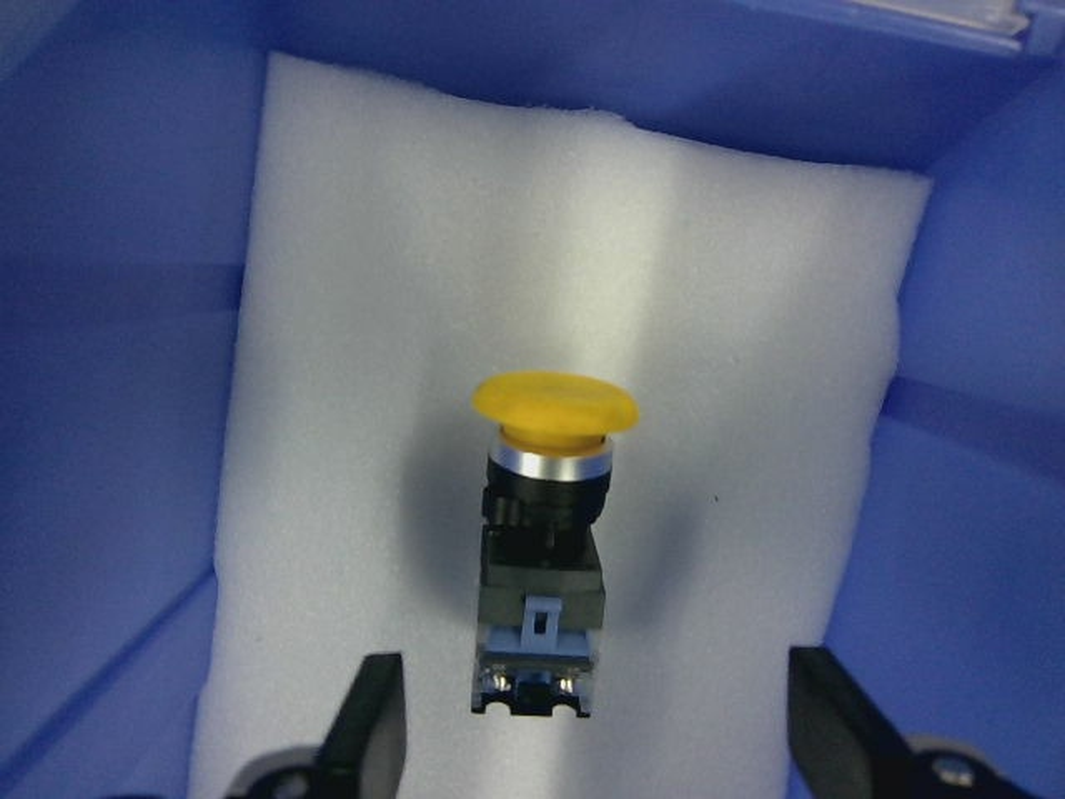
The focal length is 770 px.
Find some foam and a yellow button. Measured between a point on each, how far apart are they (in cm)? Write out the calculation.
Foam: pixel (445, 242), depth ~ 19.9 cm
Yellow button: pixel (549, 411), depth ~ 16.8 cm
Gap across the image ~ 5.0 cm
Depth gap = 19.9 - 16.8 = 3.1 cm
Straight-line distance = sqrt(gap across the image**2 + depth gap**2) = sqrt(5.0**2 + 3.1**2) = 5.9 cm
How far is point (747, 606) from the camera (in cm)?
21.8
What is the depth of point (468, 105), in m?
0.194
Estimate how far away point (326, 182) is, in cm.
19.5
